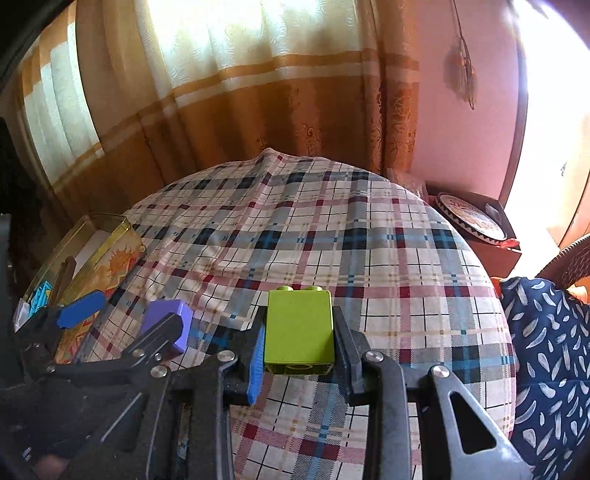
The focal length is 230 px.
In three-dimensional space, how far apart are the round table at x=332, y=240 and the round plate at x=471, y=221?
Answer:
Around 525 mm.
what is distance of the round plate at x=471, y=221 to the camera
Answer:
Around 474 mm.
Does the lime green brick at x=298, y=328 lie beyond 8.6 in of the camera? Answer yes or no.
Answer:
No.
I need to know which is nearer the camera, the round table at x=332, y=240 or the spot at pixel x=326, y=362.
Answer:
The spot at pixel x=326, y=362.
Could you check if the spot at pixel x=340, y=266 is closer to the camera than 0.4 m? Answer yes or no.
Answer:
Yes.
